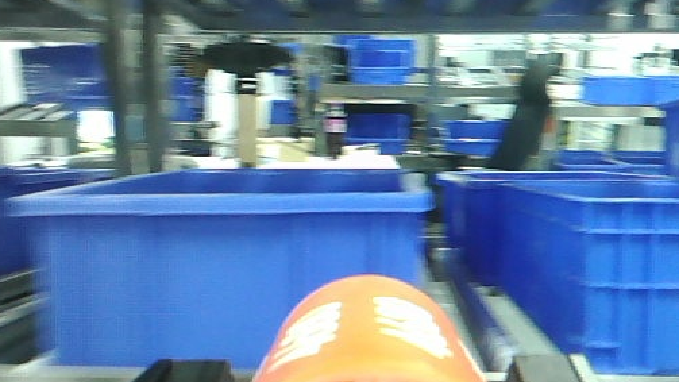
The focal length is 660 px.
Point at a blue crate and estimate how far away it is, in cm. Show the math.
Position in the image: (189, 263)
Endpoints: (42, 268), (421, 268)
Size in pixels = 421 − 42 = 379 px
True size ≈ 33.6 cm
Depth = focal length × true size ÷ size in pixels = 660 × 33.6 ÷ 379 = 58.5 cm
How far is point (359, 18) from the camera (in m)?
1.217
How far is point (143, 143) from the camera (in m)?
1.127
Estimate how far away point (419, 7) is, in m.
1.222
